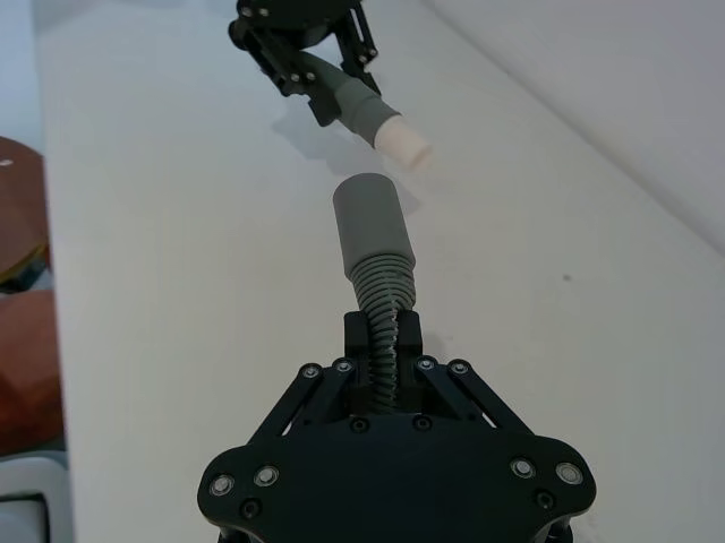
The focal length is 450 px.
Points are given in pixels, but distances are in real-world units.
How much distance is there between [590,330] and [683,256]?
0.424 feet

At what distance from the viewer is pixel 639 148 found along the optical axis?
17.10 inches

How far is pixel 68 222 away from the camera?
0.986ft

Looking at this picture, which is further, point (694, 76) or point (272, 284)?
point (694, 76)

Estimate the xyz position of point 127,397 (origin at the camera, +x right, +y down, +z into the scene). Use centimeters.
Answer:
(-12.3, 6.5, 22.8)

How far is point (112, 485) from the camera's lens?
0.652 ft

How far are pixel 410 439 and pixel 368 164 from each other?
11.47 inches

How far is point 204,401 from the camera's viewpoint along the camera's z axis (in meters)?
0.233

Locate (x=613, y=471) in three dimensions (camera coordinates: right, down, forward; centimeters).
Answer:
(13.7, 11.0, 24.3)

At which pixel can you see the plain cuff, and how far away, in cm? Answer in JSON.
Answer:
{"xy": [370, 224], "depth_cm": 18.0}

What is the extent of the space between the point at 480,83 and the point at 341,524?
51.2cm

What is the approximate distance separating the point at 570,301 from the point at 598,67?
27.5 centimetres

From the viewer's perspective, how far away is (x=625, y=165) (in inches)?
17.73

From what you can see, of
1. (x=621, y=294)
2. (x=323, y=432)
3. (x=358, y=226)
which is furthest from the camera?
(x=621, y=294)

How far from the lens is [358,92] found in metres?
0.248

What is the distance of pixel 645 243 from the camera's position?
1.218ft

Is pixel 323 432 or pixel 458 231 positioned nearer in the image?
pixel 323 432

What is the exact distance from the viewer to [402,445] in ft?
0.362
